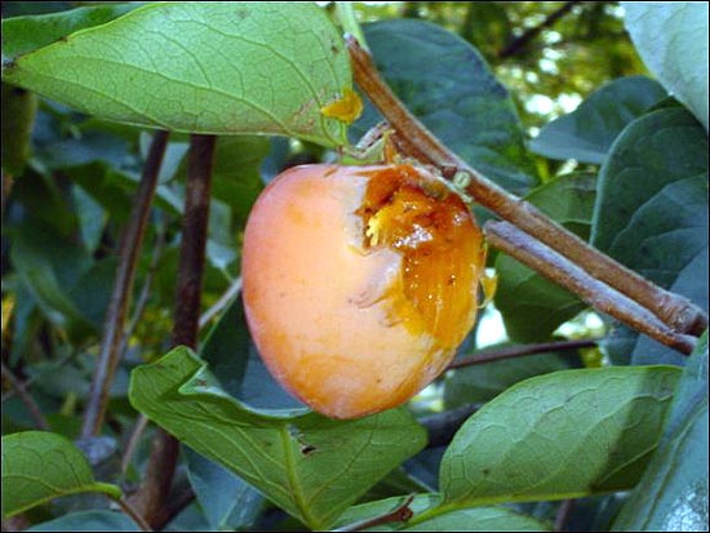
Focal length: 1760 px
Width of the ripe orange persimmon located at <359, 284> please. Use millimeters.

61 mm

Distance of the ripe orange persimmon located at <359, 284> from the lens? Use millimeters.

446 mm

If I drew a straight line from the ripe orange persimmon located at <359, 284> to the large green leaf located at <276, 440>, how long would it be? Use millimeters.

79 mm

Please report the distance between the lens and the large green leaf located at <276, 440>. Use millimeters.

507 mm

